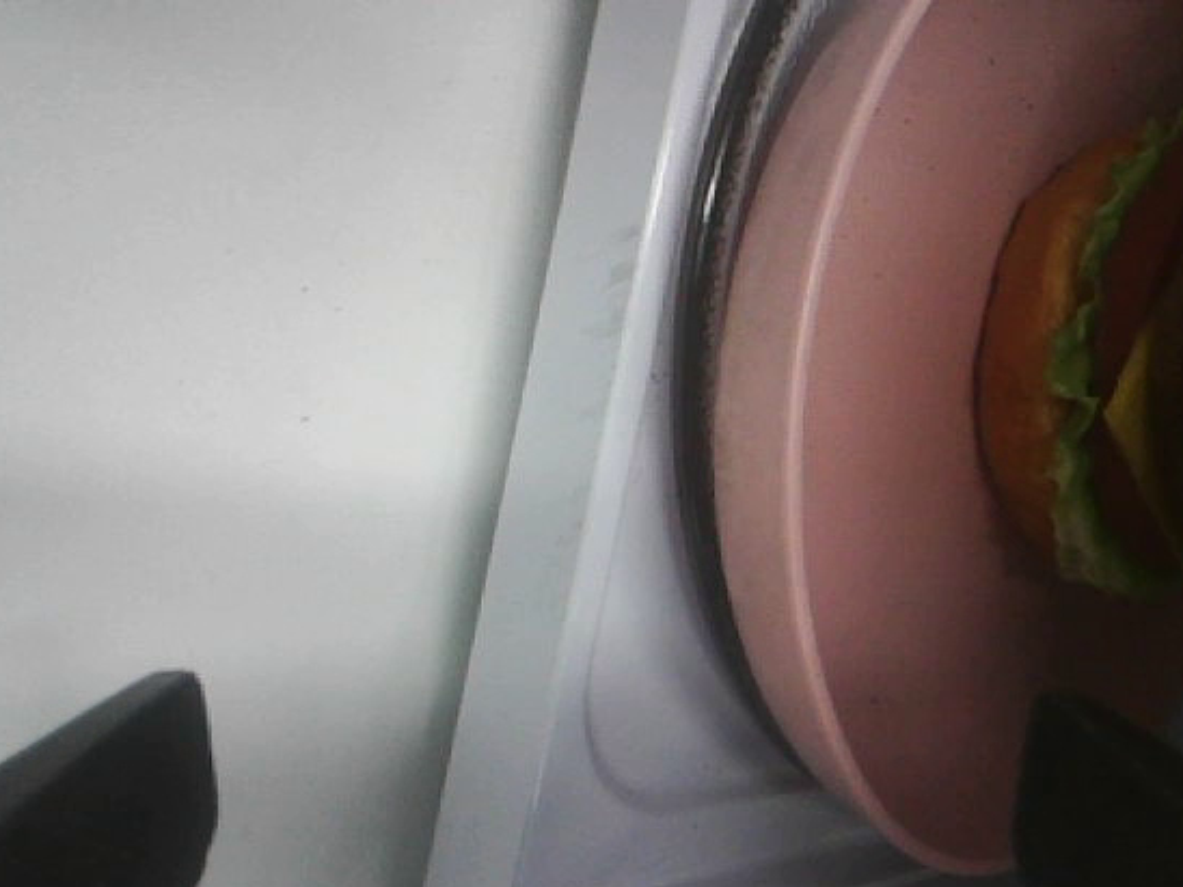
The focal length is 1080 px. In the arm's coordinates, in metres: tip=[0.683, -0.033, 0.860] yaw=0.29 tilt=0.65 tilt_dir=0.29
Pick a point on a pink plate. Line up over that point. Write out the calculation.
Pink plate: pixel (903, 631)
Where the gripper would land: (260, 476)
Gap right in the image ≈ 0.137 m
Gap up in the image ≈ -0.058 m
Image right, in the arm's axes = (cos(yaw), sin(yaw)) = (cos(0.29), sin(0.29)) = (0.958, 0.286)
Image up, in the arm's axes = (-sin(yaw), cos(yaw)) = (-0.286, 0.958)
Move = gap right × image right + gap up × image up = 0.137 × (0.958, 0.286) + (-0.058) × (-0.286, 0.958) = (0.148, -0.016) m
Goal = tip + move = (0.683, -0.033) + (0.148, -0.016) = (0.831, -0.049) m
Length of the move = √(0.148² + (-0.016)²) = 0.149 m
Lined up to begin with (within 0.02 m)? 0.149 ≥ 0.02, so no
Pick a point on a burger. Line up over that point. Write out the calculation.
Burger: pixel (1149, 350)
Where the gripper would land: (260, 476)
Gap right in the image ≈ 0.165 m
Gap up in the image ≈ 0.017 m
Image right, in the arm's axes = (cos(yaw), sin(yaw)) = (cos(0.29), sin(0.29)) = (0.958, 0.286)
Image up, in the arm's axes = (-sin(yaw), cos(yaw)) = (-0.286, 0.958)
Move = gap right × image right + gap up × image up = 0.165 × (0.958, 0.286) + 0.017 × (-0.286, 0.958) = (0.153, 0.063) m
Goal = tip + move = (0.683, -0.033) + (0.153, 0.063) = (0.836, 0.030) m
Length of the move = √(0.153² + 0.063²) = 0.165 m
Lined up to begin with (within 0.02 m)? 0.165 ≥ 0.02, so no
